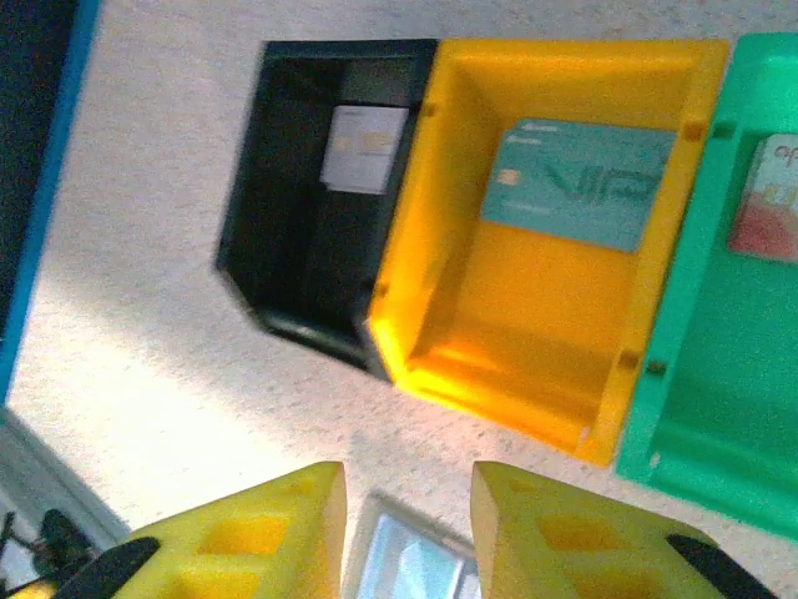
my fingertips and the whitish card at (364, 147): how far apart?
Roughly 27.6 cm.
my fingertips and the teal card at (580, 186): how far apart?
Roughly 21.8 cm.
